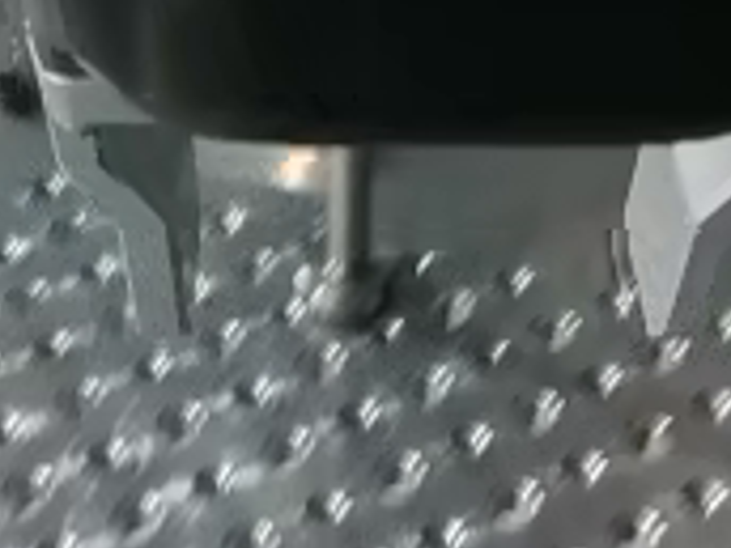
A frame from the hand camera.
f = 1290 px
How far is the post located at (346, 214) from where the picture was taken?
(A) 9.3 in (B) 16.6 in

A

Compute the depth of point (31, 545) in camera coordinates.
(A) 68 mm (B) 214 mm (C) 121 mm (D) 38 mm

B

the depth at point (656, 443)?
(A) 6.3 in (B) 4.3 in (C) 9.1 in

C

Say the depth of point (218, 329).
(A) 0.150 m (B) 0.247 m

B

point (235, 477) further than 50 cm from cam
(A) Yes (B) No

B

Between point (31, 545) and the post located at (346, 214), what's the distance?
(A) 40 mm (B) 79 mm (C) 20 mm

B

